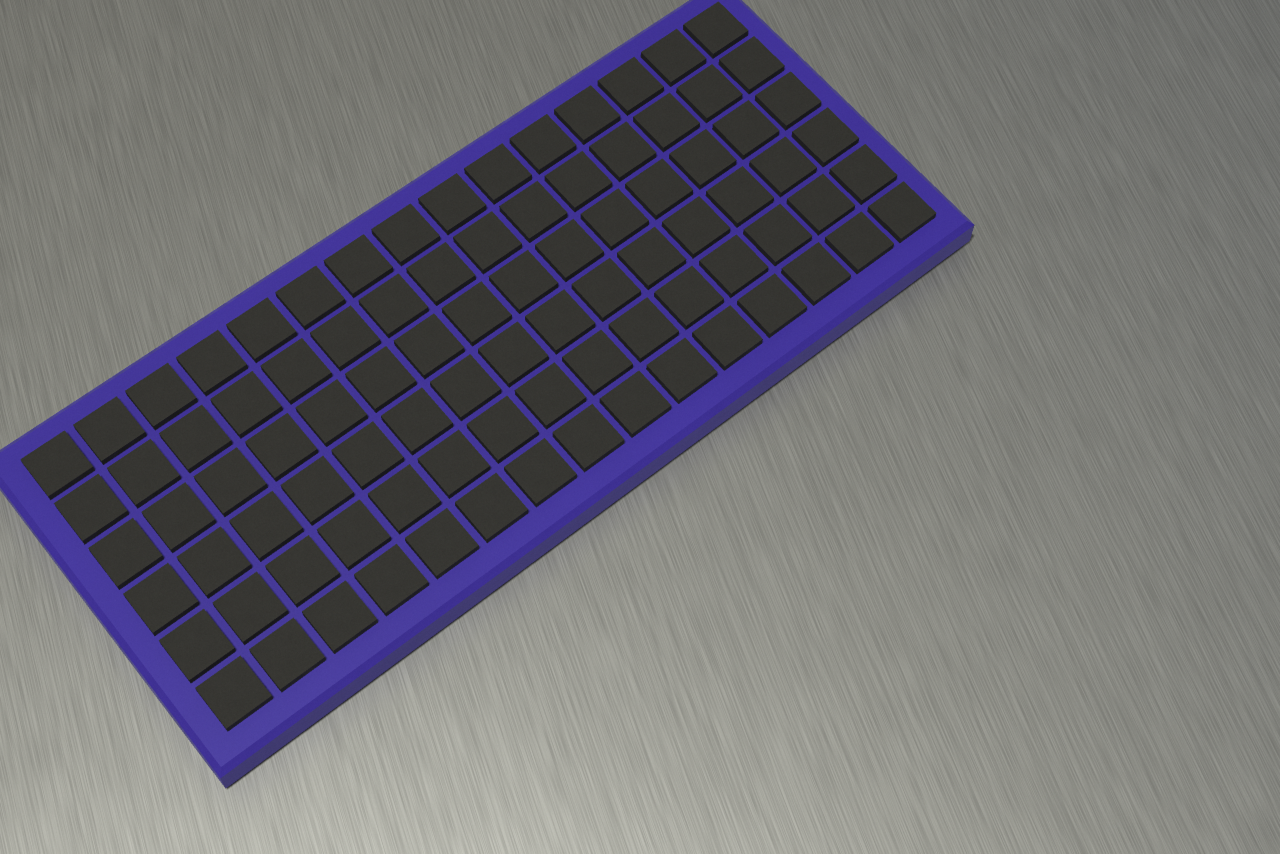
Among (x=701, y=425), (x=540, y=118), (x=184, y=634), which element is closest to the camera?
(x=184, y=634)

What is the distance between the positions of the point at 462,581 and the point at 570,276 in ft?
0.363

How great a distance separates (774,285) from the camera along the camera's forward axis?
2.222 feet

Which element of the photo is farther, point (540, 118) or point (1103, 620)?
point (540, 118)

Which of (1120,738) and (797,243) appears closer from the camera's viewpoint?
(1120,738)

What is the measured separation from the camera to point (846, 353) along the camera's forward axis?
686mm

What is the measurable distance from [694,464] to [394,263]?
118 mm

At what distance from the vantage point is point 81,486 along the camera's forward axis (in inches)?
25.18

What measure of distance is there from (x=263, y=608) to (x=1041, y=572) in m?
0.239

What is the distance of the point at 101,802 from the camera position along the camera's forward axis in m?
0.613

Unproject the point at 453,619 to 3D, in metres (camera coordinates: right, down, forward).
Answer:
(-0.057, 0.059, 0.638)

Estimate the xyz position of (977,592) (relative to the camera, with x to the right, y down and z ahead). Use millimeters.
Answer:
(105, 51, 649)

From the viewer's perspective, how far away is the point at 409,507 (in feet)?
2.097

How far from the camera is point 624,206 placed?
68.9 centimetres

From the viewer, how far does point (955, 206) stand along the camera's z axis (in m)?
0.698

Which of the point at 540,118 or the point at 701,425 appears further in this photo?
the point at 540,118

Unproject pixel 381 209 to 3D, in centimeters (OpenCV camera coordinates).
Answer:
(-8.5, -7.2, 69.0)

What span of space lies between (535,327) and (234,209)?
11.7 centimetres

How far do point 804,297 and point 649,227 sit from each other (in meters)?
0.056

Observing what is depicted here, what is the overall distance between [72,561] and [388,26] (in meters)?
0.228

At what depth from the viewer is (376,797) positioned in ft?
2.020

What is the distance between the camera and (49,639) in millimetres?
635

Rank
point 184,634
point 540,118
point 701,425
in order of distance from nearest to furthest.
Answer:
point 184,634, point 701,425, point 540,118
